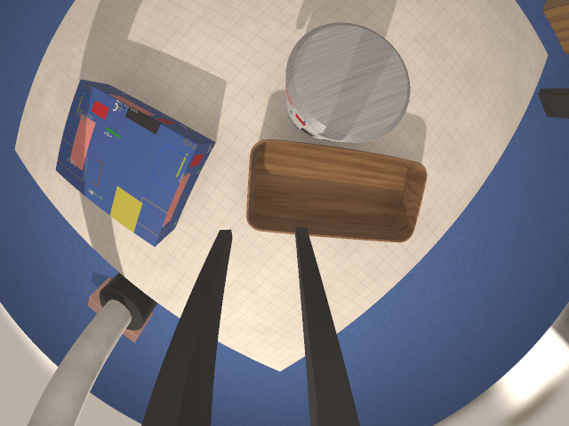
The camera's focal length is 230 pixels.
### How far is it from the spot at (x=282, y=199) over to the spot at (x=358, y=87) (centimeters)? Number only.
14.9

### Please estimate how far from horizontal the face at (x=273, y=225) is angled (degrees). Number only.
90

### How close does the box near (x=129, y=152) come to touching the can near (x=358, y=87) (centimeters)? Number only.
7.8

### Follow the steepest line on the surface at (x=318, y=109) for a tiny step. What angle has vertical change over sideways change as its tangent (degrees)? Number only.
0

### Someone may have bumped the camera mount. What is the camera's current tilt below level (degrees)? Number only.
71

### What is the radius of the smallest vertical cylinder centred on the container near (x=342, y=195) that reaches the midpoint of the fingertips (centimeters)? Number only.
6.1

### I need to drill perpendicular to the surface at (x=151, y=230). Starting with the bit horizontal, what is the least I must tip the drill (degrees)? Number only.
90

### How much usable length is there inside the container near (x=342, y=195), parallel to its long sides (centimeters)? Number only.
16.2

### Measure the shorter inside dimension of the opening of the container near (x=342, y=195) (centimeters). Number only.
7.8

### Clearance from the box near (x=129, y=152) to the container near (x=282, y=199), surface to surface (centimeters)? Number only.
4.3

